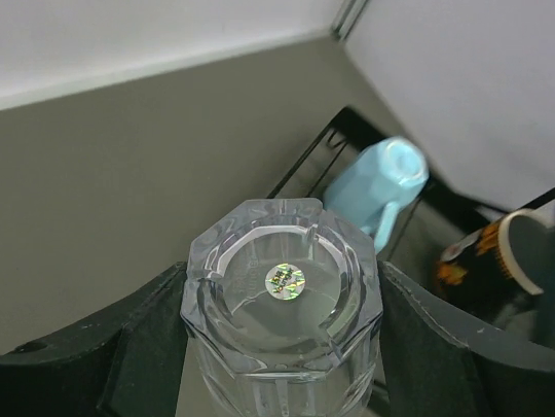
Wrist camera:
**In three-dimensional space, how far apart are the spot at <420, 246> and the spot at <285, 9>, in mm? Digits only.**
414

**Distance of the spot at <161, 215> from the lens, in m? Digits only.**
0.448

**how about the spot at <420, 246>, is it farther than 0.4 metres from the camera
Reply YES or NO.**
YES

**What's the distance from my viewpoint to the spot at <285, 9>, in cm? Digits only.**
63.2

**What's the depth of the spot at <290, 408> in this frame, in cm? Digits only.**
12.0

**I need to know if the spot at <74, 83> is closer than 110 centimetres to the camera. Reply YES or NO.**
YES

